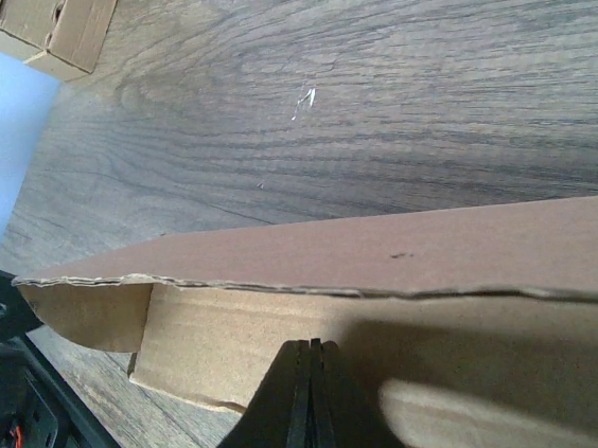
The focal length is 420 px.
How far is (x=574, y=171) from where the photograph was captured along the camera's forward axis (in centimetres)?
15.5

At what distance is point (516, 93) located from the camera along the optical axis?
176mm

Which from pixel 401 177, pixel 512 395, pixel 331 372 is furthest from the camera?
pixel 401 177

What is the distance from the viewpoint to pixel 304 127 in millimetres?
252

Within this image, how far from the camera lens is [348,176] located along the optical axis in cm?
22.3

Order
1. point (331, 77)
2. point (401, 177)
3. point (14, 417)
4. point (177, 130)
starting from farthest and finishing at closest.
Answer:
point (14, 417), point (177, 130), point (331, 77), point (401, 177)

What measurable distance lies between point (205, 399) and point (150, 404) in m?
0.180

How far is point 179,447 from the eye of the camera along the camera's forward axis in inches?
10.01

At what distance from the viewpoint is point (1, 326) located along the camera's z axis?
157mm

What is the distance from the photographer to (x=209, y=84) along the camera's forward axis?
33.4 cm

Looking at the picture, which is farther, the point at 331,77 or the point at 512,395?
the point at 331,77

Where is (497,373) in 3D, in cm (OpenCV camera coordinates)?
(4.8, 3.6, 10.0)

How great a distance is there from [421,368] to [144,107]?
374 millimetres

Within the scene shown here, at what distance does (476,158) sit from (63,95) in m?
0.578

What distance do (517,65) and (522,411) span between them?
0.483 feet

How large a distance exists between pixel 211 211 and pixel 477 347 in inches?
8.65

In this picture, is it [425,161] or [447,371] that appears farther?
[425,161]

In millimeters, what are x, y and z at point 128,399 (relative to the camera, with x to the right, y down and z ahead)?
(-123, 127, 300)

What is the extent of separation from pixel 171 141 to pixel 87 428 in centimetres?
23.7

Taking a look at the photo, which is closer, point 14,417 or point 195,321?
point 195,321

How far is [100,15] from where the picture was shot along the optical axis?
0.508m

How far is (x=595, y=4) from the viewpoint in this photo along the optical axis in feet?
0.538

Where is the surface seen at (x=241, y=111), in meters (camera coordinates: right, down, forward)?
(-0.042, -0.081, 0.297)
